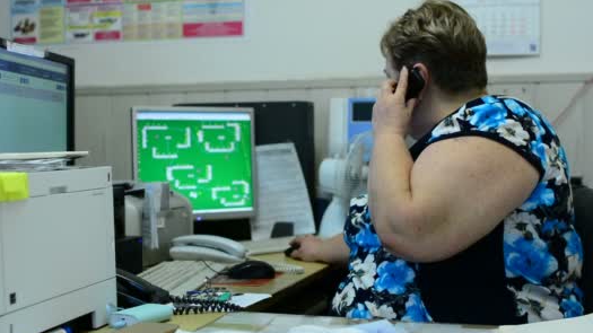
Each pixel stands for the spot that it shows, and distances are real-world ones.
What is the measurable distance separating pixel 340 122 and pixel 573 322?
151 cm

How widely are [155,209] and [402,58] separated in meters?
0.77

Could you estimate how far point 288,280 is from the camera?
5.56 ft

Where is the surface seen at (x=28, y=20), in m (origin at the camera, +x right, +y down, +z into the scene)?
(-1.06, -0.58, 2.86)

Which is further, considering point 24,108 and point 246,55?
point 246,55

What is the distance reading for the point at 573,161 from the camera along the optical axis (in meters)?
2.39

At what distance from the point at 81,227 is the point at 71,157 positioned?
0.36ft

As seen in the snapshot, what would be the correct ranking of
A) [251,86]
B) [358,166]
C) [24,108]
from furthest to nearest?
[251,86], [358,166], [24,108]

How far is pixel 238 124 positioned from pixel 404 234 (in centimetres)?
122

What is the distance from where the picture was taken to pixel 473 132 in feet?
4.12

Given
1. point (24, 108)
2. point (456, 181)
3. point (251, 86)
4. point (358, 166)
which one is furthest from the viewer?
point (251, 86)

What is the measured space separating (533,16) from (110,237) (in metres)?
1.73

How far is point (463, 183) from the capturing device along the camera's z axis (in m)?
1.22

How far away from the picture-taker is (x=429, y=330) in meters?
1.13

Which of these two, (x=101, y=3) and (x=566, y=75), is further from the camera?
(x=101, y=3)

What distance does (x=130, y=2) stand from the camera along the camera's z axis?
9.04 ft

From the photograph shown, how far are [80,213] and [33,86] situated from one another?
634 millimetres

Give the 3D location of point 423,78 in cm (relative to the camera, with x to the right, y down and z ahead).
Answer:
(25, -18, 145)

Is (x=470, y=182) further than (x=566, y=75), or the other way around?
(x=566, y=75)

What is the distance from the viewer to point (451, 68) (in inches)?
56.7

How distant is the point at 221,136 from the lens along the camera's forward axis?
2.35 meters

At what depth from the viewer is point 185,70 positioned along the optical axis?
2721 mm

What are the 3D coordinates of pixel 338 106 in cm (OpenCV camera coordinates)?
(14, -20, 246)
